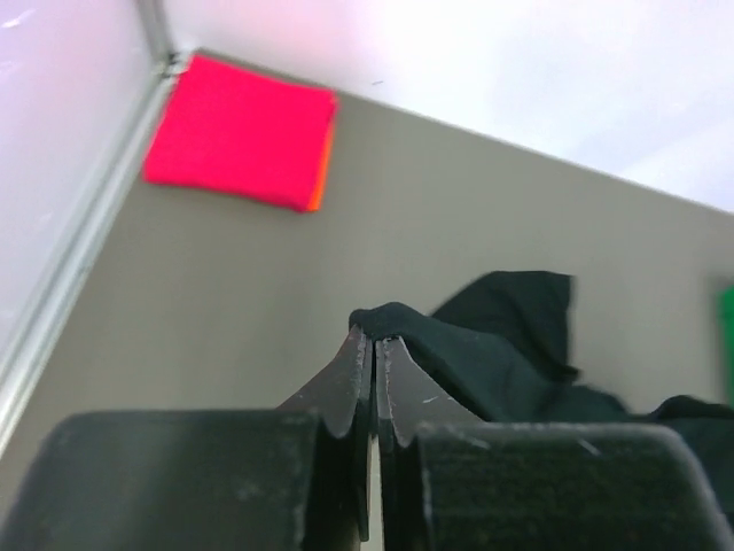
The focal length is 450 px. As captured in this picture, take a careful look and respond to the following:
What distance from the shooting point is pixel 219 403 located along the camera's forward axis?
530 mm

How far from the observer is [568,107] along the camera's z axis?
0.69 m

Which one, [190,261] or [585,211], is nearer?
[190,261]

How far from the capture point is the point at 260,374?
551 millimetres

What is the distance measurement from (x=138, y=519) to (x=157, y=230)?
62.8 cm

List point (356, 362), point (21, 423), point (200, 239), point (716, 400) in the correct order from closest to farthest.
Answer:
point (356, 362), point (21, 423), point (200, 239), point (716, 400)

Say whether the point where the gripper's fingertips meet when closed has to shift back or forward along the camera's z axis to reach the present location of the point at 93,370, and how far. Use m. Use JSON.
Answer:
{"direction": "forward", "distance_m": 0.364}

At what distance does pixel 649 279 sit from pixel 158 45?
87.3cm

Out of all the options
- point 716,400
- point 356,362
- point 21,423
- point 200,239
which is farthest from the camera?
point 716,400

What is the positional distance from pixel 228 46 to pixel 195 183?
0.846 ft

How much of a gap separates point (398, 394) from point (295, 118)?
634mm

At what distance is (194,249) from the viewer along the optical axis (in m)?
0.59

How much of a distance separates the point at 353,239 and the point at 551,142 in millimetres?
394

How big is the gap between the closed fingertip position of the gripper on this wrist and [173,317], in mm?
477

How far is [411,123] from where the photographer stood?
0.75 m

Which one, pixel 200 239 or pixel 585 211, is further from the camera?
pixel 585 211

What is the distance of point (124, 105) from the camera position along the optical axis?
64.4 cm

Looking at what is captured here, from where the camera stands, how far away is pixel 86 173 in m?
0.60

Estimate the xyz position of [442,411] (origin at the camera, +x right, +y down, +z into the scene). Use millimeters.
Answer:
(13, 25, 81)

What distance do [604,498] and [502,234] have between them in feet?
2.32

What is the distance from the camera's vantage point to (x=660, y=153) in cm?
73.9

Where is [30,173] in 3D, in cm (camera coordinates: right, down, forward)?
(-38.5, -11.5, 49.7)

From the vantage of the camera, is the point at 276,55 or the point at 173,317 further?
the point at 276,55

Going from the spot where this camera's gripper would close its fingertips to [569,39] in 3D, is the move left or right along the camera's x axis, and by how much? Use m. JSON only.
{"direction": "right", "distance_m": 0.260}

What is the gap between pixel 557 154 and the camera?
787mm

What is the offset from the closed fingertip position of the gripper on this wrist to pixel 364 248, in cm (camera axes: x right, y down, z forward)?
(-1.4, -5.9, 49.6)

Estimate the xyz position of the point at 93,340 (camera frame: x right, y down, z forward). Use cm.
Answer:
(-33.1, 7.6, 52.5)
